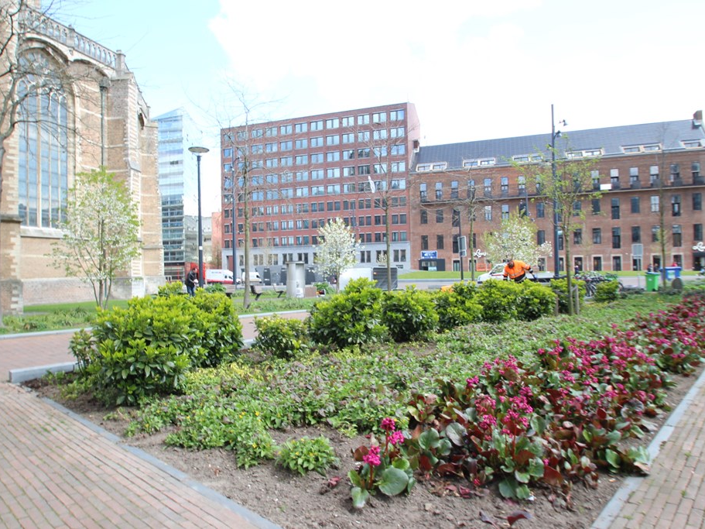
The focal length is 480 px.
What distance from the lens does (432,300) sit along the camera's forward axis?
10.3m

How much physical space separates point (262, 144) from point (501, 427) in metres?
18.7

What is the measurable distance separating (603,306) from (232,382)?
14.2 m

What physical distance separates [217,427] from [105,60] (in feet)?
100.0

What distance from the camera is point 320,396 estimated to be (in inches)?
194

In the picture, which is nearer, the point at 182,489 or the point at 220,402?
the point at 182,489

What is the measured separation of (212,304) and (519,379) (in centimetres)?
453

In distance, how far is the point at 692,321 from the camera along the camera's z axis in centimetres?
1016

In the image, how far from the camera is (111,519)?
3039 millimetres

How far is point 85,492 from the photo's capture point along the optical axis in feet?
11.3

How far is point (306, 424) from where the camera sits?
4626 millimetres

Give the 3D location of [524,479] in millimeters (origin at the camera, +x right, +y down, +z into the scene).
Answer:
(1110, 1386, 3158)

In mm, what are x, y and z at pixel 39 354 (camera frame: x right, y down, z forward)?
(-6347, 1821, 9611)

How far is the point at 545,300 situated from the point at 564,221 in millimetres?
3260

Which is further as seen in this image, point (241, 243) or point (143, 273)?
point (241, 243)

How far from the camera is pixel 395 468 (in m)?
3.26

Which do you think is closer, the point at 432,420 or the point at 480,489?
the point at 480,489

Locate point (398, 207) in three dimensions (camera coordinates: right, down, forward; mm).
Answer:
(6684, -8434, 71232)

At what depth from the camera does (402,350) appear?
7974 mm

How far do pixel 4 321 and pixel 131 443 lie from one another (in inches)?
486

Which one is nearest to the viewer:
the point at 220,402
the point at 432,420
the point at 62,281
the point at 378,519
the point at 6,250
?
the point at 378,519

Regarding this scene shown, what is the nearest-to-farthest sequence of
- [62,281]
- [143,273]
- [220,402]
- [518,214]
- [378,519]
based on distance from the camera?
[378,519] < [220,402] < [62,281] < [143,273] < [518,214]

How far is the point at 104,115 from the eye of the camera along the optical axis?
2726cm
